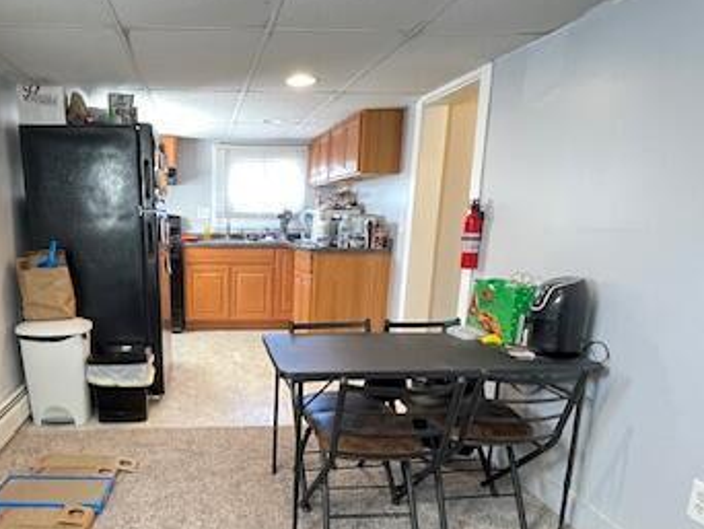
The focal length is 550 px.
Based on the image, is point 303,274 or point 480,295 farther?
point 303,274

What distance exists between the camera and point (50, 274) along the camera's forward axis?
2.90 meters

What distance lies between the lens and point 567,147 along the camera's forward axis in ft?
8.43

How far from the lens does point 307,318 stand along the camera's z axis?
501cm

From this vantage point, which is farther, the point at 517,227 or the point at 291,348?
the point at 517,227

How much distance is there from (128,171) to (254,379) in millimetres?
1751

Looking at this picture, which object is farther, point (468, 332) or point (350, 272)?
point (350, 272)

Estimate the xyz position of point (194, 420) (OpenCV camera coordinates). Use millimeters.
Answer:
(-959, 953, 3118)

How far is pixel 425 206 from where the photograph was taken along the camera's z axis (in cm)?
433

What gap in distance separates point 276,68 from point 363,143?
150cm

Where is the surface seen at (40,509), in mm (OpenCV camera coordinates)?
(-1291, 1013, 1961)

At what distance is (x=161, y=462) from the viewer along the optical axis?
2525mm

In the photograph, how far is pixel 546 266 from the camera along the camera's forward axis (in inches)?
104

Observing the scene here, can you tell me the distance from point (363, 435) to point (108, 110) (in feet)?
8.62

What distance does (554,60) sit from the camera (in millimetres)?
2683

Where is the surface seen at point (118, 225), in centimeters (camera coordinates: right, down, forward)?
(-140, -23, 314)

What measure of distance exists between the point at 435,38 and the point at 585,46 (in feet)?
1.95

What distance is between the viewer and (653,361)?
6.79ft

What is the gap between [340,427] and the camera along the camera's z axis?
1922 mm

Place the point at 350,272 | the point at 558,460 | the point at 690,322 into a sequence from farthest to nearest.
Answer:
the point at 350,272, the point at 558,460, the point at 690,322

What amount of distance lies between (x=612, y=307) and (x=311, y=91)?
7.66ft

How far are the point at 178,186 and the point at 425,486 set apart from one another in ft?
15.5

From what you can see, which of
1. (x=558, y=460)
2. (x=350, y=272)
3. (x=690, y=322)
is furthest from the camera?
(x=350, y=272)
